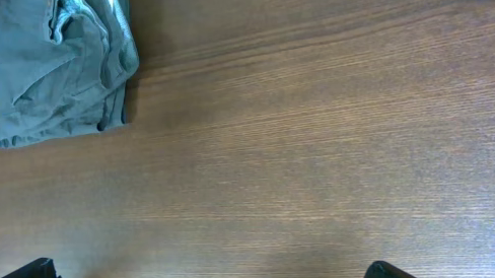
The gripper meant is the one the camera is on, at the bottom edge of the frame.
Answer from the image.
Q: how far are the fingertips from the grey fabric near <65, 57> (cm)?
44.4 centimetres away.
